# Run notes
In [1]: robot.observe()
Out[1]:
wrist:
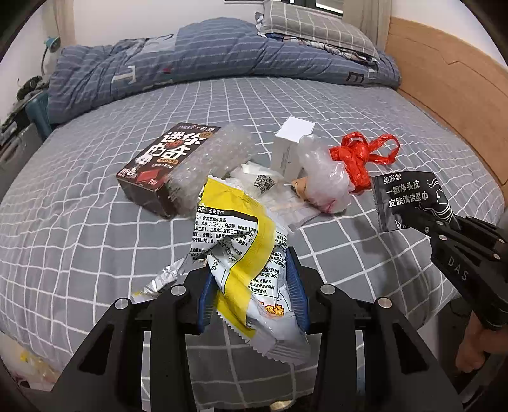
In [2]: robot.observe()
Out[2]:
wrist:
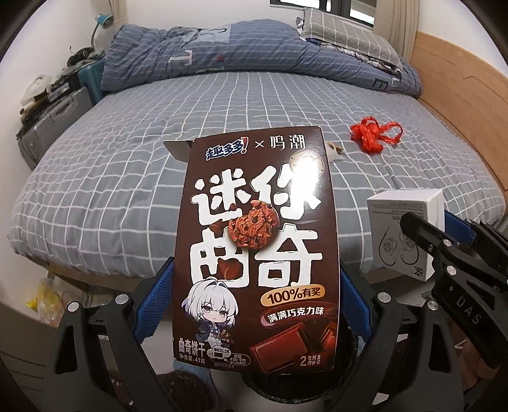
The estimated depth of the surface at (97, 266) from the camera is 9.2 inches.
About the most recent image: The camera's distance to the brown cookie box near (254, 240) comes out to 3.9 inches.
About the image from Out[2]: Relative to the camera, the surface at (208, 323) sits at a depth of 3.4 inches.
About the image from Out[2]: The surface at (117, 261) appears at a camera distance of 9.1 inches.
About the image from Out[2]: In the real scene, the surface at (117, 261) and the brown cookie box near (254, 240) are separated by 9.7 inches, point to point.
